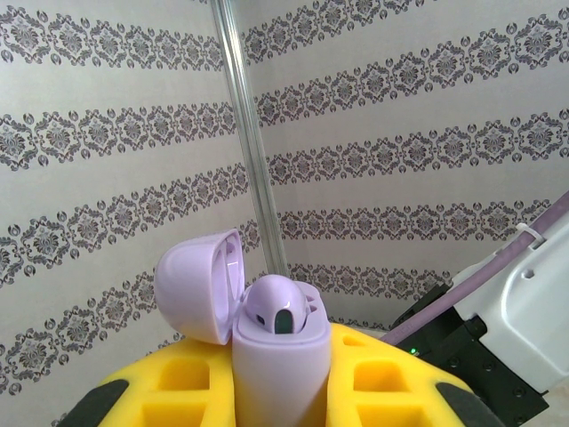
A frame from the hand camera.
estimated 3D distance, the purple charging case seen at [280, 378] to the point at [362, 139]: 65.8 cm
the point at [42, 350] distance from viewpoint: 46.0 cm
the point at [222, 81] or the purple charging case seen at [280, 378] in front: the purple charging case seen at [280, 378]
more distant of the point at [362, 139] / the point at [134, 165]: the point at [362, 139]
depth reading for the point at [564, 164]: 51.6 cm
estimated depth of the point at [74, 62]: 50.6 cm
